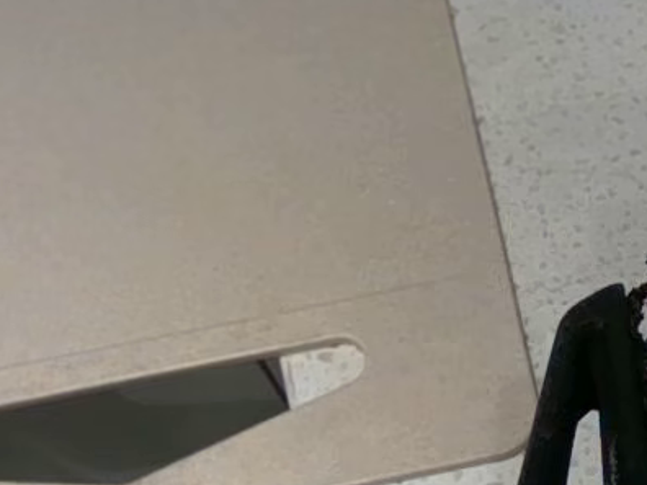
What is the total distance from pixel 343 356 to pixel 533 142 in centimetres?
9.8

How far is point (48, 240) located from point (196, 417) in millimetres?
80

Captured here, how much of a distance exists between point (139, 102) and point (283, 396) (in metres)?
0.122

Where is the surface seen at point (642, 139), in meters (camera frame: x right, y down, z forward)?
(0.107, -0.035, 0.346)

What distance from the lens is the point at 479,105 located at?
365mm

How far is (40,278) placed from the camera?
1.168ft

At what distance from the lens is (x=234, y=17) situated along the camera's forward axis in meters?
0.401

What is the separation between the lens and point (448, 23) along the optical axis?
1.262 feet

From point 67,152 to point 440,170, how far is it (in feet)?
0.411

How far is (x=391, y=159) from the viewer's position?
1.171 feet

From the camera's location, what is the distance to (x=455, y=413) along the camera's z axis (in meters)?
0.304

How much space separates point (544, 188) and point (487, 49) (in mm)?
63

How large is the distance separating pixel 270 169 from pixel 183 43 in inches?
2.55

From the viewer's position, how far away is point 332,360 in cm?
32.4

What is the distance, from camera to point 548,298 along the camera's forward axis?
319 millimetres

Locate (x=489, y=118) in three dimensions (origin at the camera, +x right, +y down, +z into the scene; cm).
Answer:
(5.7, -4.2, 36.1)

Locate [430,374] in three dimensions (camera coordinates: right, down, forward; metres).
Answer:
(0.032, 0.040, 0.312)

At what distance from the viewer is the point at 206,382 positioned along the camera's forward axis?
32.9 cm
